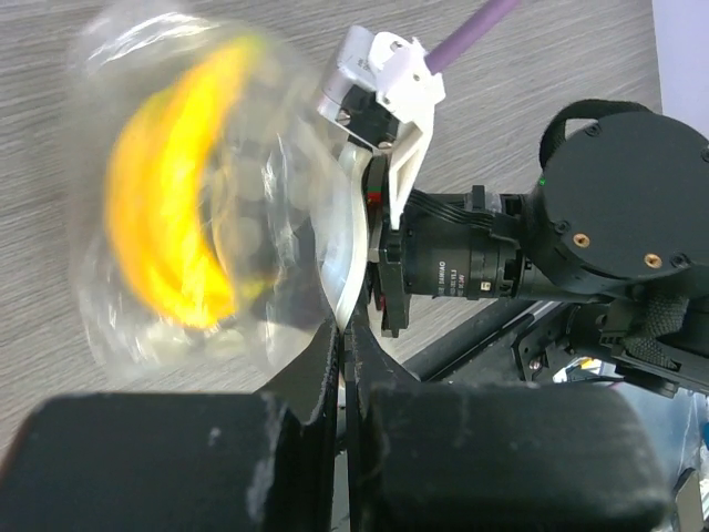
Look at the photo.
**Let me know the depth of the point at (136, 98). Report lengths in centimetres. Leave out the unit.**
26.9

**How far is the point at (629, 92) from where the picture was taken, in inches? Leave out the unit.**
20.8

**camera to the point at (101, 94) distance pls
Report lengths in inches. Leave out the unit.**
10.2

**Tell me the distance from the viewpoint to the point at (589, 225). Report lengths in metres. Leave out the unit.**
0.141

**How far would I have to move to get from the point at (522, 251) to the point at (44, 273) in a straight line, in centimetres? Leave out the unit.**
26.8

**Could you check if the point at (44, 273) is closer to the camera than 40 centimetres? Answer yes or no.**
yes

